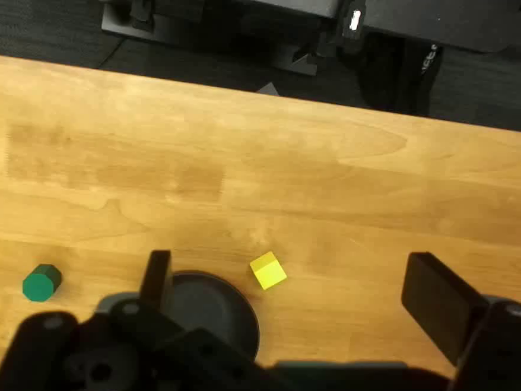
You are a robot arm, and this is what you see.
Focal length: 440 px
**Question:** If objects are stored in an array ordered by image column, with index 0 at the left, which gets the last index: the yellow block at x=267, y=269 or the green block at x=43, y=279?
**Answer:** the yellow block

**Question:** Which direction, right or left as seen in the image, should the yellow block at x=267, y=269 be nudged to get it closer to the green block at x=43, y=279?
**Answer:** left

